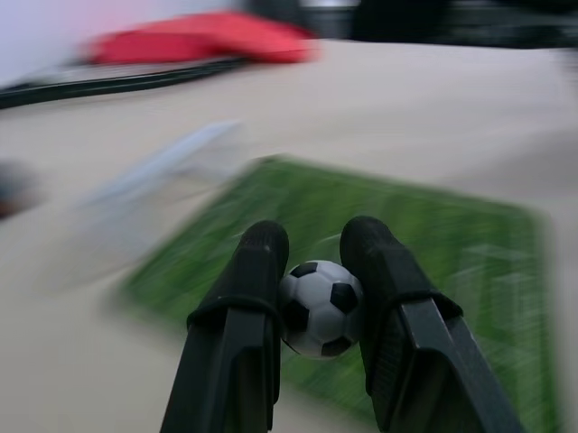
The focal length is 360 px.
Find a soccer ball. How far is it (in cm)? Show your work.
Pixel: (321, 307)
Edge pixels: (321, 260), (321, 358)
Size in pixels = 358 − 260 = 98 px
True size ≈ 2.1 cm
Distance = focal length × true size ÷ size in pixels = 360 × 2.1 ÷ 98 = 7.7 cm
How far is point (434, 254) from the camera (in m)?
0.233
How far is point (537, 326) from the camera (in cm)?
18.5
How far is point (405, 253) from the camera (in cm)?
7.6
